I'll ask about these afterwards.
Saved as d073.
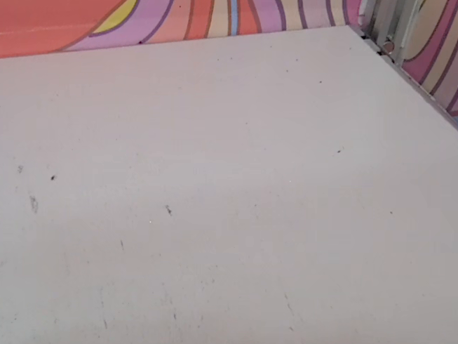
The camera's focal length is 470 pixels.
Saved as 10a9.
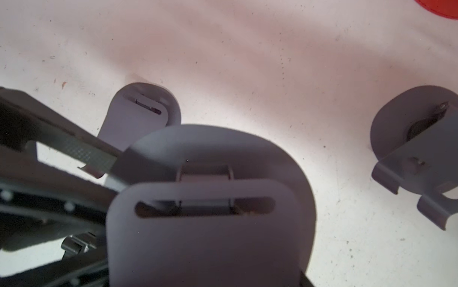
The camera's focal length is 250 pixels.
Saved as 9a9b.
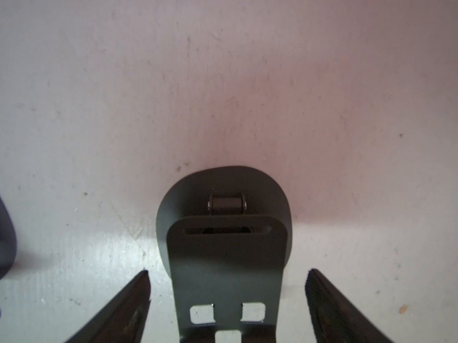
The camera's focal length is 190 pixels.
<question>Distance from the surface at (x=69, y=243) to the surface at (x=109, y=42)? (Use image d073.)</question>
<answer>About 0.235 metres, straight-line.</answer>
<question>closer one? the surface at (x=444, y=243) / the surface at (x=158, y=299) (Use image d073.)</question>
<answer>The surface at (x=158, y=299) is nearer the lens.</answer>
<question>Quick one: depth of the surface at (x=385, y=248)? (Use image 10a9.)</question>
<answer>It's roughly 0.231 metres from the lens.</answer>
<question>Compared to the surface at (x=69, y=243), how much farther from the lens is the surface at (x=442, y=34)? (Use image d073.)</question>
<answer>Close to 0.174 metres.</answer>
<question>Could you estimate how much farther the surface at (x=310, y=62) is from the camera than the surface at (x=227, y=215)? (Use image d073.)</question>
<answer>That's about 0.130 metres.</answer>
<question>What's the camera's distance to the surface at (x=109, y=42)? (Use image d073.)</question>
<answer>That's 0.420 metres.</answer>
